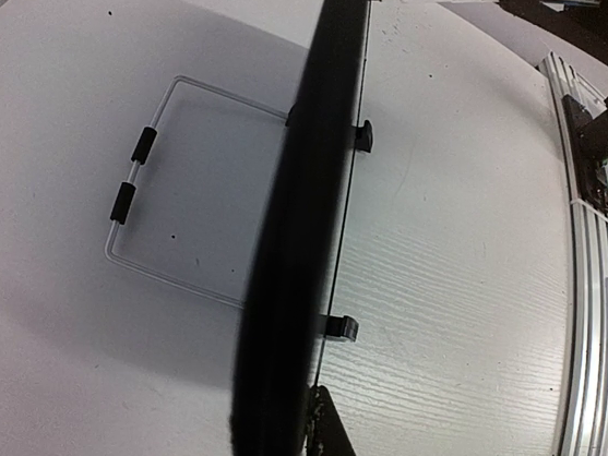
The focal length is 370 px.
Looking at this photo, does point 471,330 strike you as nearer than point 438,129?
Yes

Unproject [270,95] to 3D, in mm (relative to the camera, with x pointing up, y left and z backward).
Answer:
(114, 29, -306)

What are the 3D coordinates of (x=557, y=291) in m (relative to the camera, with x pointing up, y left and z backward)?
(-0.071, -0.268, -0.328)

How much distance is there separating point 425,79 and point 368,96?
3.63 inches

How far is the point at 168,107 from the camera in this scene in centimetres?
27.4

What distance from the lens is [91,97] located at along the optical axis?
25.7cm

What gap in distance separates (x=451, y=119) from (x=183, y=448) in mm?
384

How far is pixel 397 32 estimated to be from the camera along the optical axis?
399 millimetres

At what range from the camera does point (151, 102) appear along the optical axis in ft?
0.890

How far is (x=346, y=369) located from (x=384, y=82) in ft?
0.903

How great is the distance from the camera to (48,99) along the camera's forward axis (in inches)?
9.63

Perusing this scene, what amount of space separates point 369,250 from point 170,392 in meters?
0.174

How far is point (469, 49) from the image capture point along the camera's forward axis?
17.27 inches

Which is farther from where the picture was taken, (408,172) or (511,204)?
(511,204)

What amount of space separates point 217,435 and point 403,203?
8.95 inches

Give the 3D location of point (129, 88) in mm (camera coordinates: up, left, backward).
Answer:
(114, 145, -270)

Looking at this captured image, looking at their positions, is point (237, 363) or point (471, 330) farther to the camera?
point (471, 330)

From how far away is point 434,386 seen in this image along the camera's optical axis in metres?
0.255

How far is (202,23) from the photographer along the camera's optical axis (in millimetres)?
317

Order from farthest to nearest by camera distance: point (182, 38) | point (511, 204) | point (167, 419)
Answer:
point (511, 204)
point (182, 38)
point (167, 419)

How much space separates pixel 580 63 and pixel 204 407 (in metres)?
0.742

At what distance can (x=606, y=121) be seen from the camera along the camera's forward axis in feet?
1.205

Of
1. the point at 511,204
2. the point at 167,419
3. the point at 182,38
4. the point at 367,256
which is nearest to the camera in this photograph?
the point at 167,419
